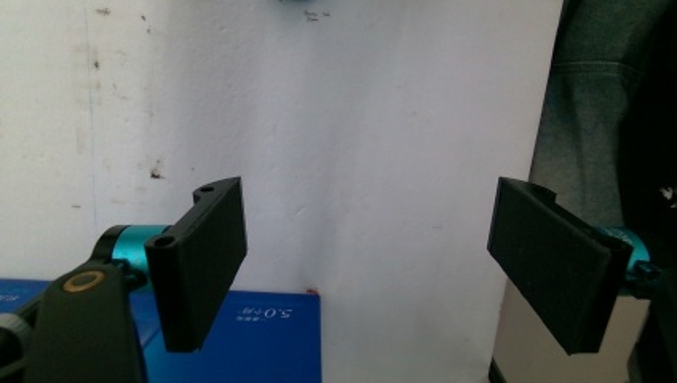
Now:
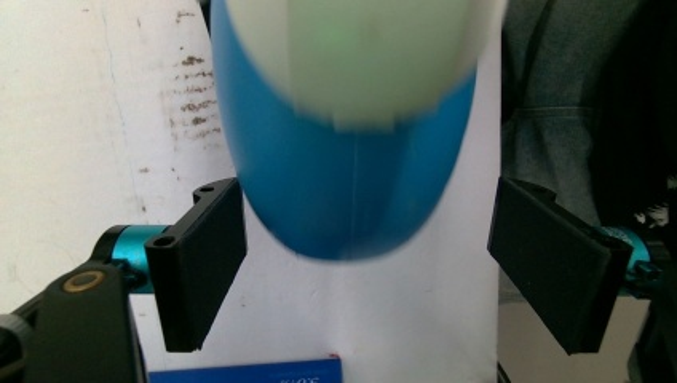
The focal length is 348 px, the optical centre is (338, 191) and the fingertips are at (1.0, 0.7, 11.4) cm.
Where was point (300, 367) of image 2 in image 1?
[271, 298]
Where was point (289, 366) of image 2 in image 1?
[258, 295]
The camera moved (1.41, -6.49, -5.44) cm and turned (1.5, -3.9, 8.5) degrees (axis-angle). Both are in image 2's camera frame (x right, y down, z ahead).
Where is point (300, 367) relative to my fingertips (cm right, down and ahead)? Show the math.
Same point in image 1: (271, 298)
Lens distortion: small
Corrected for the turn = (271, 298) rotated by (-1.5, 3.9, -8.5) degrees = (312, 314)
Parallax in y = 314 - 367 = -53 px
Pixels from centre = 314 - 191 = 123 px
Depth = (focal length * move down - pixels from centre * move ahead) / parallax = (348 * (-6.49) - 123 * (-5.44)) / (-53) = (-2258.52 - (-669.12)) / (-53) = -1589.4 / (-53) = 30.0 cm
Right of the camera = (x - centre x) * depth / focal length = (300 - 338) * 30.0 / 348 = -3.3 cm
Down from the camera = (y - centre y) * depth / focal length = (367 - 191) * 30.0 / 348 = 15.2 cm
Offset = (right, down, depth) - fingertips = (-3.3, 15.2, 30.0) - (1.0, 0.7, 11.4) = (-4.3, 14.5, 18.6) cm
Would the fingertips close on that exact spot? no
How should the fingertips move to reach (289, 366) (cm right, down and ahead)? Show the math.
Same point in image 1: (258, 295)
Lens distortion: small
Corrected for the turn = (258, 295) rotated by (-1.5, 3.9, -8.5) degrees = (299, 313)
Parallax in y = 313 - 366 = -53 px
Pixels from centre = 313 - 191 = 122 px
Depth = (focal length * move down - pixels from centre * move ahead) / parallax = (348 * (-6.49) - 122 * (-5.44)) / (-53) = (-2258.52 - (-663.68)) / (-53) = -1594.84 / (-53) = 30.1 cm
Right of the camera = (x - centre x) * depth / focal length = (289 - 338) * 30.1 / 348 = -4.2 cm
Down from the camera = (y - centre y) * depth / focal length = (366 - 191) * 30.1 / 348 = 15.1 cm
Offset = (right, down, depth) - fingertips = (-4.2, 15.1, 30.1) - (1.0, 0.7, 11.4) = (-5.2, 14.4, 18.7) cm
Would the fingertips close on that exact spot? no
